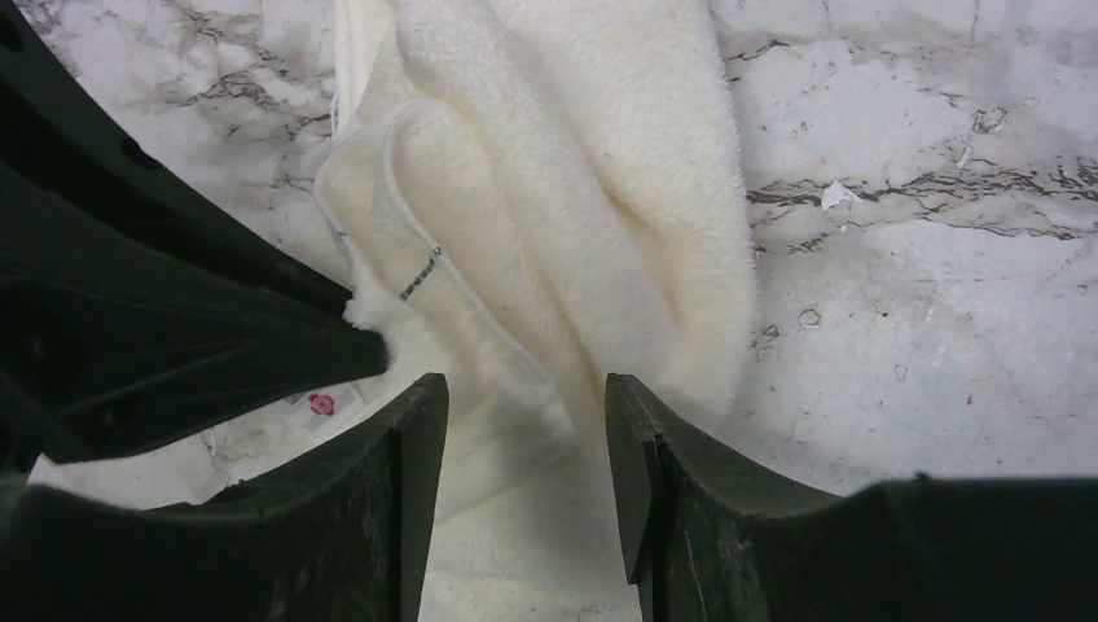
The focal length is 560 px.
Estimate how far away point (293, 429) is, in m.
0.23
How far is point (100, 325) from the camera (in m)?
0.13
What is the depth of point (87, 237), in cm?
12.0
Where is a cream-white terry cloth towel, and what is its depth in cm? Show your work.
Position in the image: (531, 187)
Edge pixels: (354, 262), (744, 211)
Apparent size = sqrt((744 - 354)**2 + (262 - 211)**2) = 393 px
Physical size ~ 11.4 cm
Distance = focal length * physical size / apparent size = 560 * 11.4 / 393 = 16.2 cm
